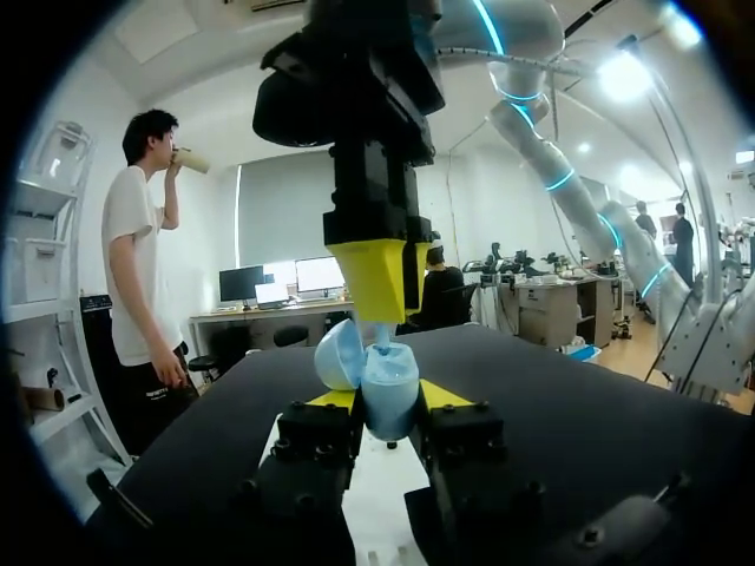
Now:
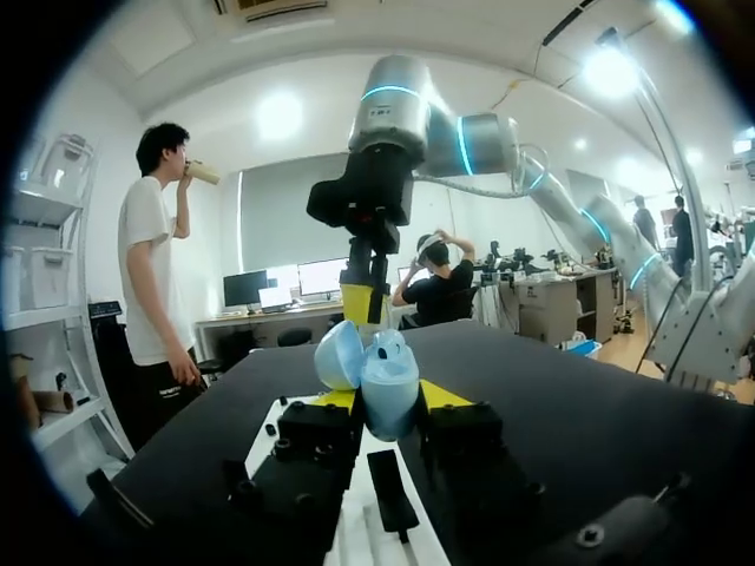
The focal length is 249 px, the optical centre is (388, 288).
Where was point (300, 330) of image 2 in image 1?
[296, 328]
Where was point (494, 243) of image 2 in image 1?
[496, 244]
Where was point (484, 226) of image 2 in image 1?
[485, 227]
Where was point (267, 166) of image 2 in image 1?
[267, 160]
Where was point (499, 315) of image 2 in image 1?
[498, 317]
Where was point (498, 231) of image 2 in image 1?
[499, 233]
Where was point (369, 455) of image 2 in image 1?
[407, 492]
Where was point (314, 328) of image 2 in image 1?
[311, 326]
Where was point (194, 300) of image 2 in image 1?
[187, 294]
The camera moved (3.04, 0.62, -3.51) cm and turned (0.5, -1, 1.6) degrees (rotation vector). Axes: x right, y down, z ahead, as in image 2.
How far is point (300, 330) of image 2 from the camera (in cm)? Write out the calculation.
In image 1: (296, 328)
Lens distortion: small
Corrected for the turn = (296, 328) rotated by (-0.5, 1, -1.6) degrees = (302, 332)
Disparity in x = 302 - 300 = 2 px, too small to triangulate
Depth: about 187.4 cm
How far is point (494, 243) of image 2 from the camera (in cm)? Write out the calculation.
In image 1: (496, 244)
Lens distortion: too large to triangulate
Depth: about 207.6 cm
